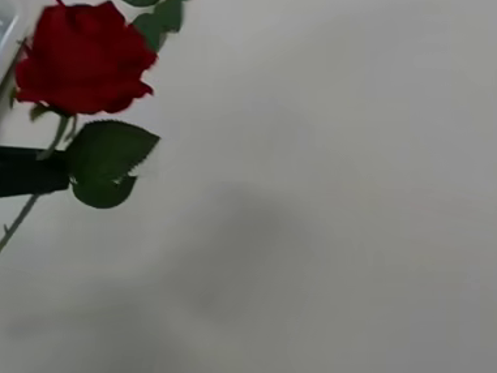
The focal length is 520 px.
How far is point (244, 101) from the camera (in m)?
0.44
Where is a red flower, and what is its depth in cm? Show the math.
Position in the image: (68, 58)
Edges: (27, 51), (151, 63)
Apparent span = sqrt((151 - 27)^2 + (63 - 51)^2) = 125 px
Actual span ≈ 7.3 cm
Distance from the camera = focal length * actual span / apparent span = 520 * 7.3 / 125 = 30.4 cm
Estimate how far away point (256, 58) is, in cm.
45.1
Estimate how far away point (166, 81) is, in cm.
51.6
